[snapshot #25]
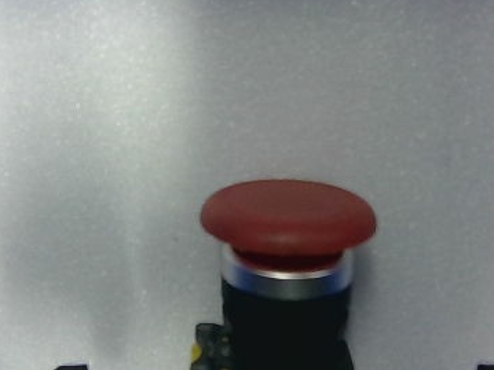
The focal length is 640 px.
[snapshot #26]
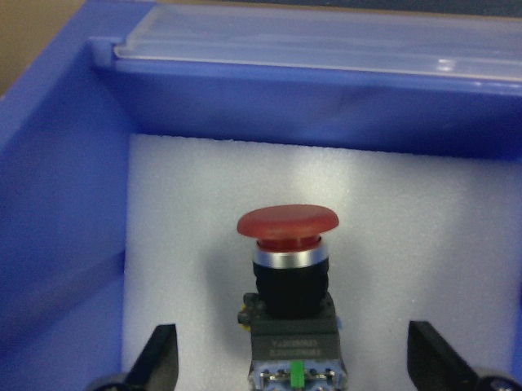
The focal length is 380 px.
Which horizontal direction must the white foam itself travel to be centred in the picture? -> left
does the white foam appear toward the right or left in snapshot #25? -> right
